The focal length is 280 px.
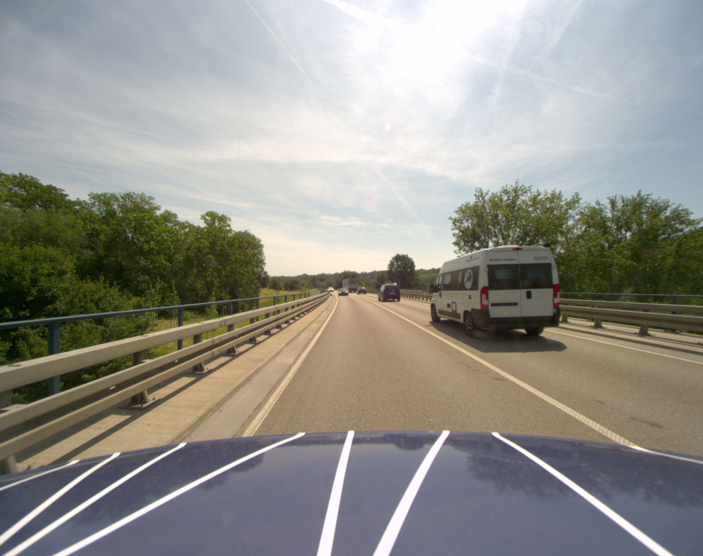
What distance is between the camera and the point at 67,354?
51.5 feet

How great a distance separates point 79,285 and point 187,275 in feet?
109

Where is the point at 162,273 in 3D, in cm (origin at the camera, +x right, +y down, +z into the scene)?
(-3199, -73, 4777)

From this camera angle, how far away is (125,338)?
62.1ft

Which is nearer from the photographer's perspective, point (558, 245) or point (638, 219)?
point (558, 245)

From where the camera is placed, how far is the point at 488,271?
6.72 m

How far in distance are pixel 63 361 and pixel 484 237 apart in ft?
160

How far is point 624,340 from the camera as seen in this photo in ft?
24.0

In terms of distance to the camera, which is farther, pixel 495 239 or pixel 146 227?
pixel 146 227

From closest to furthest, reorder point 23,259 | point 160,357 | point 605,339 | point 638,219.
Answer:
1. point 160,357
2. point 605,339
3. point 23,259
4. point 638,219

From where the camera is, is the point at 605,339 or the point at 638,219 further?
the point at 638,219

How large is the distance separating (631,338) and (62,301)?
30.6 metres

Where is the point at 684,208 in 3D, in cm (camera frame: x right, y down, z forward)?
(5413, -1117, 4619)

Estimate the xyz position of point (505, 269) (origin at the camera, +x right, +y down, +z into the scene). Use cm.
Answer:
(329, -16, 601)

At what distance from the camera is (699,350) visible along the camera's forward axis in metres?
5.93

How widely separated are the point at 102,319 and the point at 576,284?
2717cm

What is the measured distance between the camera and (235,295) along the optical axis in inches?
2437

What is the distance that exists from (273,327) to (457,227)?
36471mm

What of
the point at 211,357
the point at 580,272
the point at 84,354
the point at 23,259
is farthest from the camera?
the point at 23,259

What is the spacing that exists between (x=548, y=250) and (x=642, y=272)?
62220mm

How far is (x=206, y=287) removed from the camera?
62596 mm

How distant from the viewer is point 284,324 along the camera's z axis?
31.2ft

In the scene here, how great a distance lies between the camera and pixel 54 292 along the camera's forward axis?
1959 centimetres
